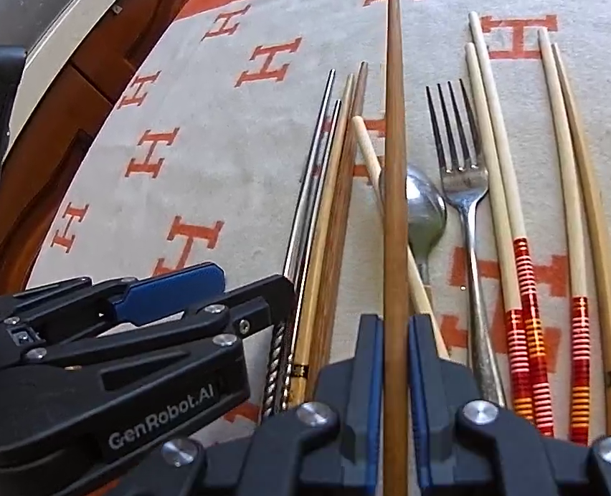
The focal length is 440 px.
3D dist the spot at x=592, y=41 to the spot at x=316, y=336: 20.2 centimetres.
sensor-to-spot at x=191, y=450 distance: 7.5 centimetres.
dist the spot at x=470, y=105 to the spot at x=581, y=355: 12.9 centimetres.
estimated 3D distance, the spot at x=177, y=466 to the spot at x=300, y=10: 33.2 centimetres.
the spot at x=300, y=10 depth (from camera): 31.2 centimetres.
